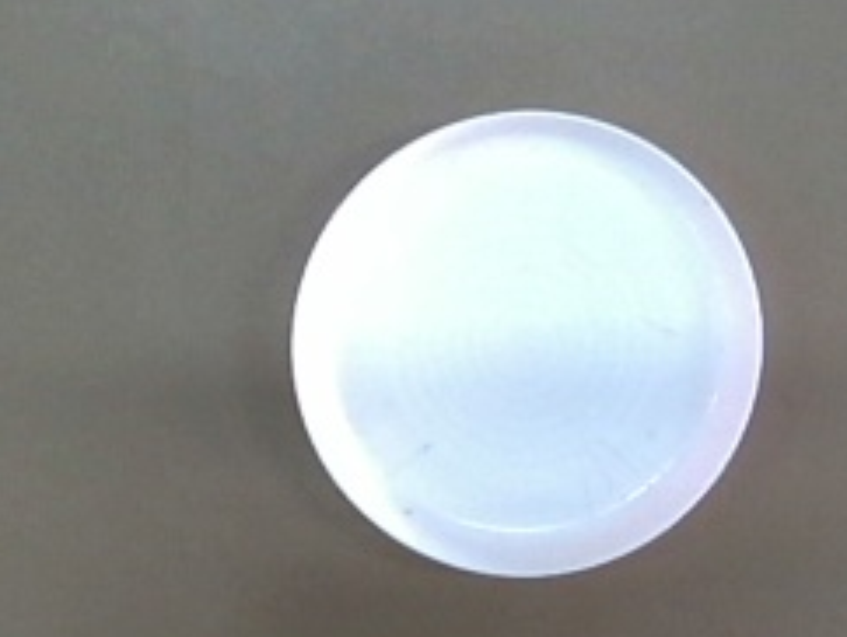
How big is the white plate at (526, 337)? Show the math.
Physical size ≈ 18.3 cm
Opposite edges: (362, 509), (691, 180)
Size in the image = sqrt((691 - 362)^2 + (509 - 180)^2) = 465 px
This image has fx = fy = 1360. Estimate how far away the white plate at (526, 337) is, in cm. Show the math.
Distance = focal length * physical size / size in the image = 1360 * 18.3 / 465 = 53.5 cm
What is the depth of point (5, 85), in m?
0.521
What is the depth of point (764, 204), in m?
0.538
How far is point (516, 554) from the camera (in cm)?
55.6
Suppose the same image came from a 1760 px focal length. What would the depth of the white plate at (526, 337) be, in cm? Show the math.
Distance = focal length * physical size / size in the image = 1760 * 18.3 / 465 = 69.3 cm
